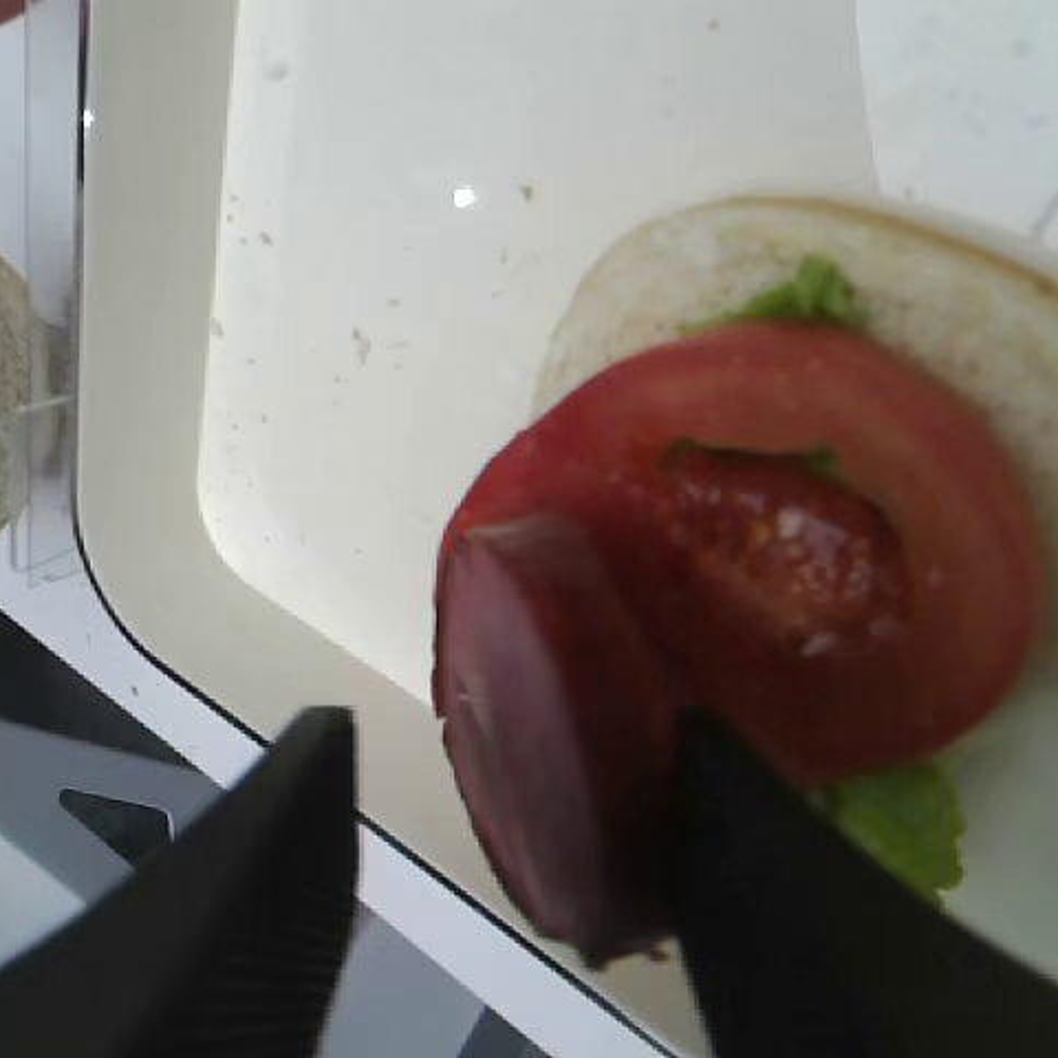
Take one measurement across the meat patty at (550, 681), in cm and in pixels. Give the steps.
Actual size ≈ 4.8 cm
Endpoints: (502, 522), (633, 952)
Size in pixels = √((633 − 502)² + (952 − 522)²) = 450 px
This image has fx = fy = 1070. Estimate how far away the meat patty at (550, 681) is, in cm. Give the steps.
Distance from the camera = focal length × actual size / size in pixels = 1070 × 4.8 / 450 = 11.4 cm
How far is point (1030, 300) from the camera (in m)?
0.123
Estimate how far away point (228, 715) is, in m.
0.214
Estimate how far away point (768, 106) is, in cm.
14.2
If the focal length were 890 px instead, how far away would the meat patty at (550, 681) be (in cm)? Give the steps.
Distance from the camera = focal length × actual size / size in pixels = 890 × 4.8 / 450 = 9.5 cm
